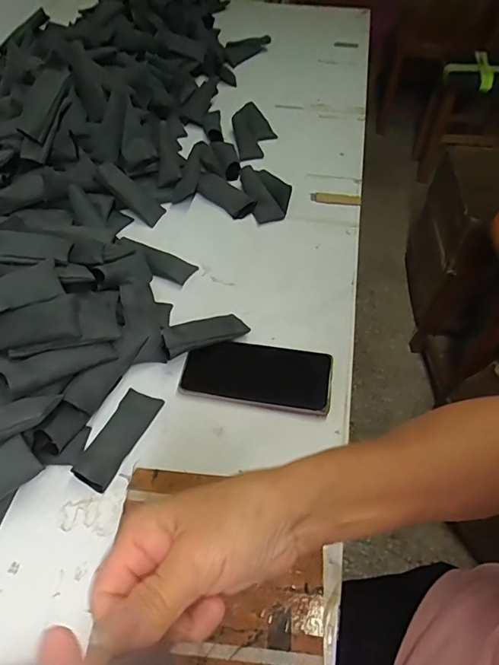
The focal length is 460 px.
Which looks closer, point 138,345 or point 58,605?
point 58,605

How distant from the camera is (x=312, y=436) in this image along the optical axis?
0.474m

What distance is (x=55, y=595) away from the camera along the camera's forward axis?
382mm

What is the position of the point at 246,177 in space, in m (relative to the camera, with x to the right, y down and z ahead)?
(-0.005, -0.235, 0.704)

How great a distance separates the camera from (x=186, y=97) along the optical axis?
2.764 feet

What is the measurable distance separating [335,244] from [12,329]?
0.428m

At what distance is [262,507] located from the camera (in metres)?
0.219

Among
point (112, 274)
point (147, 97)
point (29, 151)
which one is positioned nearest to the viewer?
point (112, 274)

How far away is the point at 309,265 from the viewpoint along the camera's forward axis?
62.9 cm

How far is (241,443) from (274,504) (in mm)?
250

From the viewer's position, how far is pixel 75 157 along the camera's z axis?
677 millimetres

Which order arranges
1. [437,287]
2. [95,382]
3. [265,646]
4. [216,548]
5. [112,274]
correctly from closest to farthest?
[216,548]
[265,646]
[95,382]
[112,274]
[437,287]

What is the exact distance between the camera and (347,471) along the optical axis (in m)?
0.257

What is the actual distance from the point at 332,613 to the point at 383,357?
114.2cm

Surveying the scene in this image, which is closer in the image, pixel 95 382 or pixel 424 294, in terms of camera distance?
pixel 95 382

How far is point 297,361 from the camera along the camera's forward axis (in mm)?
515

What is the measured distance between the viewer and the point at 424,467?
272mm

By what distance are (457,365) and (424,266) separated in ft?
1.157

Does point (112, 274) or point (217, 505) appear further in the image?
point (112, 274)

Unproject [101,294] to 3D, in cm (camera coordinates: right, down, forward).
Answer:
(-16.7, -4.3, 52.3)

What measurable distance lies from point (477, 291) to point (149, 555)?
4.316 feet

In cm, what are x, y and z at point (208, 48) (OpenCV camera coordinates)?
(-8.4, -58.4, 95.2)

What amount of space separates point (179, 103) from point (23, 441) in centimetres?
66.4
